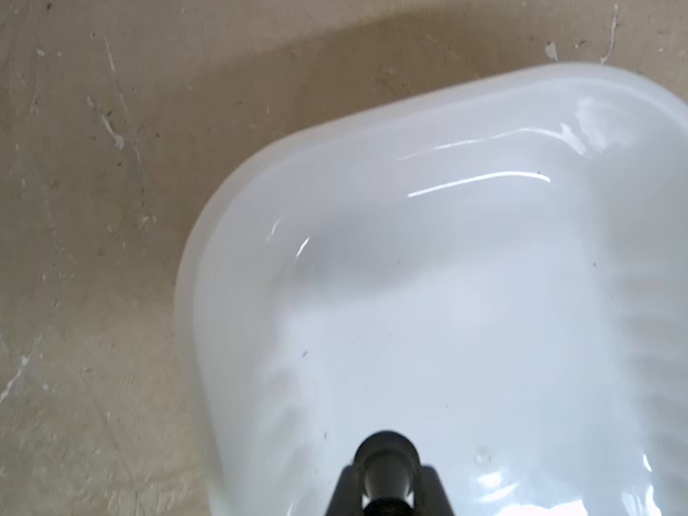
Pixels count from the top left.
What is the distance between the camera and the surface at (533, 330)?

Roughly 6.8 inches

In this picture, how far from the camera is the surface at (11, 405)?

Roughly 8.0 inches

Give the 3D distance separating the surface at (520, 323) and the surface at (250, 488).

Roughly 4.6 inches

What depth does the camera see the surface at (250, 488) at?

Roughly 5.3 inches

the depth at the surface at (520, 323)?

Roughly 6.8 inches

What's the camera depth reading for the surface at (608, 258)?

Roughly 6.4 inches

